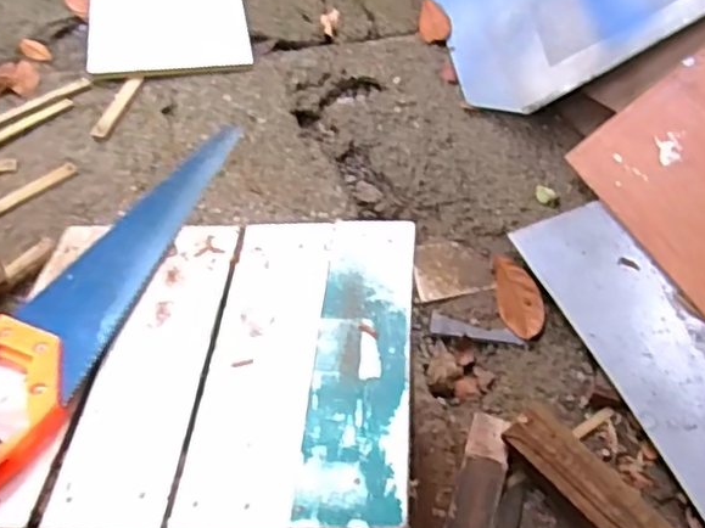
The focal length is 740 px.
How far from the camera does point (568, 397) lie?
3.305 feet

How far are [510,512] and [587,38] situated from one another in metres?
0.819

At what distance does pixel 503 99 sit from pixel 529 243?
33.7 cm

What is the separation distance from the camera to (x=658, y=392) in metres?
0.976

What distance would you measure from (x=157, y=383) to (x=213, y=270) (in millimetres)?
120

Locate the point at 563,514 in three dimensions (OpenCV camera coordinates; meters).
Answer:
(0.264, 0.304, 0.906)

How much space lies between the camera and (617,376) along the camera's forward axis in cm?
98.6

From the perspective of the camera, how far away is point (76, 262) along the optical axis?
736 millimetres

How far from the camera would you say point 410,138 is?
52.19 inches

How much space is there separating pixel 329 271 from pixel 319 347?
81 mm

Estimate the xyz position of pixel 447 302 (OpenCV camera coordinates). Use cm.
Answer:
(15.3, 5.7, 113.7)

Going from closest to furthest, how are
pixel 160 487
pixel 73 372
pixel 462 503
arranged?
pixel 160 487 < pixel 73 372 < pixel 462 503

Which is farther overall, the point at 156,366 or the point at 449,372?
the point at 449,372

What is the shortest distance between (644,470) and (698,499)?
0.072m

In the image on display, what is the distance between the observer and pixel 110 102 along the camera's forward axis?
4.503 ft

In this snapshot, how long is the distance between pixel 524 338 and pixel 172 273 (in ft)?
1.868

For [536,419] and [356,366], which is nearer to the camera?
[356,366]

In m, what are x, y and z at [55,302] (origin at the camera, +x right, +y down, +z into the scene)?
(-0.253, 0.030, 0.693)

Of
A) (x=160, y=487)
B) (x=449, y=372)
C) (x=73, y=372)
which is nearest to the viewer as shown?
(x=160, y=487)

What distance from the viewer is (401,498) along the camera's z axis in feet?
1.757

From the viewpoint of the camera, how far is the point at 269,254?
2.316ft

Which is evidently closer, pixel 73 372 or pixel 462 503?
pixel 73 372

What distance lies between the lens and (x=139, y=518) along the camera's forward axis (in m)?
0.561
